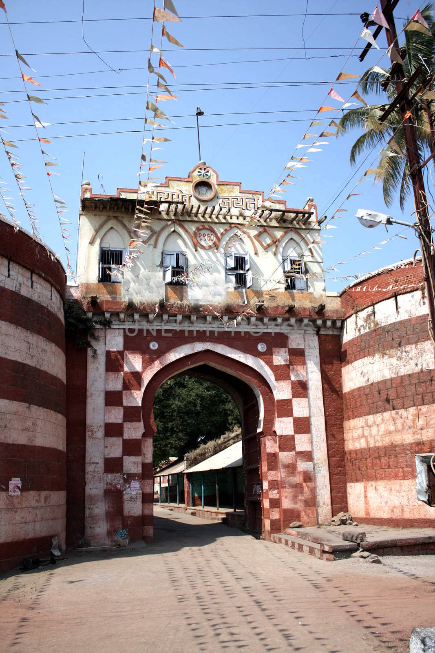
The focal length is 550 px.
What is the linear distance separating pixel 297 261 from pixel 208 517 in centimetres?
1677

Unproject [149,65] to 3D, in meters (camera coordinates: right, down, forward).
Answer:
(-0.97, -3.69, 7.82)

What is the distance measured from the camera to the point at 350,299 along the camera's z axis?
19.1 metres

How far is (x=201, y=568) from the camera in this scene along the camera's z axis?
40.9ft

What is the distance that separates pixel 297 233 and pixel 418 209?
493 inches

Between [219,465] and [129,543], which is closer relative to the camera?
[129,543]

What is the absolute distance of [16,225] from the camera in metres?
13.8

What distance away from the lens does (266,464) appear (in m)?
18.1

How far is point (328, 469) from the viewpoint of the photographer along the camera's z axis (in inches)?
717

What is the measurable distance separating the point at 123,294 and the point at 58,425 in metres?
5.02

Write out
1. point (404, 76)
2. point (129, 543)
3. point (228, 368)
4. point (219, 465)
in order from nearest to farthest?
point (404, 76) < point (129, 543) < point (228, 368) < point (219, 465)

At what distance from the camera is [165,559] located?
13781mm

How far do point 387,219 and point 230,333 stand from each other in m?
10.9

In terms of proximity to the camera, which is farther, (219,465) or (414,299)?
(219,465)

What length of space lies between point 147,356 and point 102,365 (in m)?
1.44

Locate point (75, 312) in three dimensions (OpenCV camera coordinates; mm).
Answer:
(-4433, -427, 17312)

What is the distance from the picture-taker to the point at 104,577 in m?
11.6

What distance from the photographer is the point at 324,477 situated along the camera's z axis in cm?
1811

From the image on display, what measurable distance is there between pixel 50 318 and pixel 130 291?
3581 millimetres

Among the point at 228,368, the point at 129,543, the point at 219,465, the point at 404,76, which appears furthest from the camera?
the point at 219,465

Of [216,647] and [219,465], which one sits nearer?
[216,647]

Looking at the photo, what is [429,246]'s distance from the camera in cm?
802

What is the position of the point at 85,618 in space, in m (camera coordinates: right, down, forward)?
(-2.01, 4.44, 8.44)
